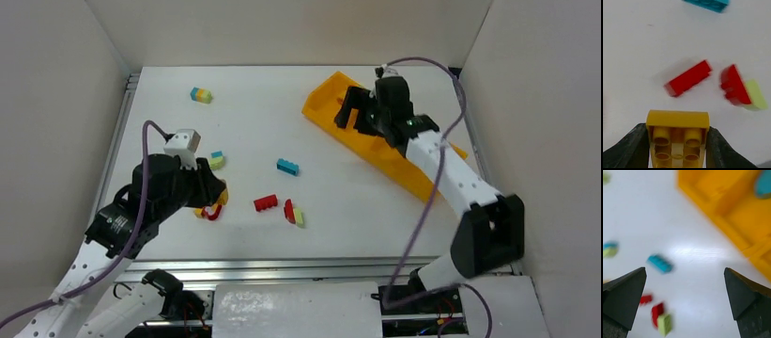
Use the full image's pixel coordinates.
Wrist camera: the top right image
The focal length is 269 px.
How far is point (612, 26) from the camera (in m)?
0.366
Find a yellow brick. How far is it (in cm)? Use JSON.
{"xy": [677, 144], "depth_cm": 14.4}
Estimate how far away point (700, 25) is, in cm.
40.7
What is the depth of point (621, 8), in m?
0.373
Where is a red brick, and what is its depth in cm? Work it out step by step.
Location: (688, 78)
Edges: (668, 92), (709, 66)
Span in the image = √((709 − 668)² + (92 − 66)²) = 49 px
Actual span ≈ 6.7 cm
Distance = focal length × actual span / span in the image = 269 × 6.7 / 49 = 36.8 cm
